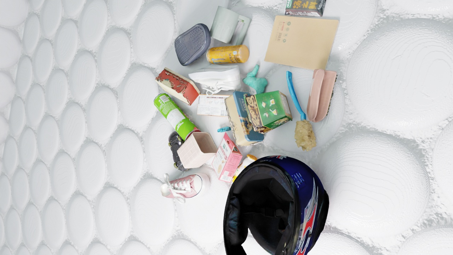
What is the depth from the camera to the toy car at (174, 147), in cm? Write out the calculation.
Edge pixels: (175, 131), (179, 170)
Actual span across the view ≈ 14.9 cm
Apparent span = √((179 − 175)² + (170 − 131)²) = 39 px
Focal length ≈ 320 px
Depth = focal length × actual span / apparent span = 320 × 14.9 / 39 = 122.3 cm
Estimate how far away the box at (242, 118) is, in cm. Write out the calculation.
Edge pixels: (234, 92), (251, 144)
Actual span across the view ≈ 17.7 cm
Apparent span = √((251 − 234)² + (144 − 92)²) = 55 px
Depth = focal length × actual span / apparent span = 320 × 17.7 / 55 = 103.0 cm
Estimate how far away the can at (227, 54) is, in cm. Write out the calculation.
Edge pixels: (206, 56), (249, 53)
Actual span across the view ≈ 14.7 cm
Apparent span = √((249 − 206)² + (56 − 53)²) = 43 px
Depth = focal length × actual span / apparent span = 320 × 14.7 / 43 = 109.4 cm
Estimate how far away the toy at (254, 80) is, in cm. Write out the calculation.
Edge pixels: (247, 74), (264, 91)
Actual span across the view ≈ 7.9 cm
Apparent span = √((264 − 247)² + (91 − 74)²) = 24 px
Depth = focal length × actual span / apparent span = 320 × 7.9 / 24 = 105.3 cm
